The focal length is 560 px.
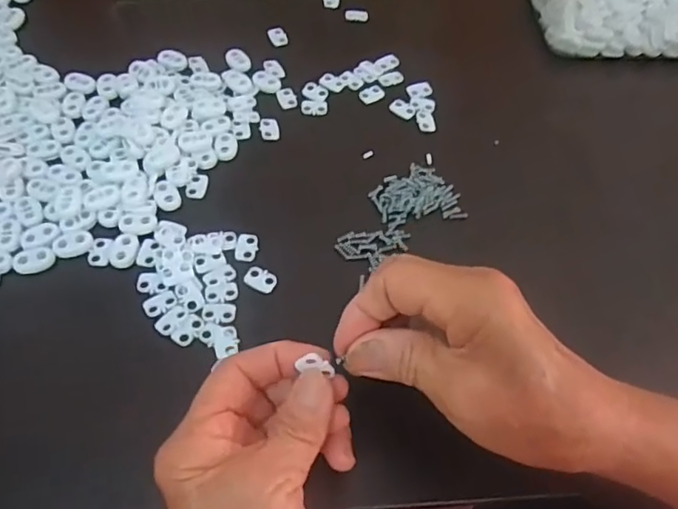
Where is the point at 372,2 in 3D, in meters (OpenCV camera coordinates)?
(0.029, -0.217, 0.482)

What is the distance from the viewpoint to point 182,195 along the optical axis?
1.180 ft

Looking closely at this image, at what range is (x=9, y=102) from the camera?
38.3 centimetres

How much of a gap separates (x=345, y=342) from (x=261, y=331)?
0.083 metres

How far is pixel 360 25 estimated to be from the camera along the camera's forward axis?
0.466 meters

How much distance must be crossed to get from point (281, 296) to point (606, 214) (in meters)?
0.232

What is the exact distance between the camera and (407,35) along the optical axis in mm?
460

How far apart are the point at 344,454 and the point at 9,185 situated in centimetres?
26.6

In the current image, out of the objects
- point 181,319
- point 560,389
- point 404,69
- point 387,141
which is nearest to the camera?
point 560,389

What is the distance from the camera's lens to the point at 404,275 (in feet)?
0.759

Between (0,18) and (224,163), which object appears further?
(0,18)

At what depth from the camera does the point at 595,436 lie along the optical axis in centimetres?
21.1

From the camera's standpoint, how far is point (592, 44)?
449 mm

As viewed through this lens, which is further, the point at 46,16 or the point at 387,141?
the point at 46,16

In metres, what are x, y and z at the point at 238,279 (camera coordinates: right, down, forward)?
(-0.060, 0.015, 0.331)

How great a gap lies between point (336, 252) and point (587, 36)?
283 mm

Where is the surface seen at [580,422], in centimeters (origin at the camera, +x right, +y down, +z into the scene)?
(9.1, 6.3, 21.0)

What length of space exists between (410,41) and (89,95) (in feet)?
0.824

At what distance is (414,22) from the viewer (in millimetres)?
468

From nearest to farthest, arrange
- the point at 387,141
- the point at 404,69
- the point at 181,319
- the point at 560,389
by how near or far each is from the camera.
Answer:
the point at 560,389 → the point at 181,319 → the point at 387,141 → the point at 404,69

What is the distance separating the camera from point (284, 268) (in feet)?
1.113

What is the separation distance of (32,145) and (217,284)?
0.536ft
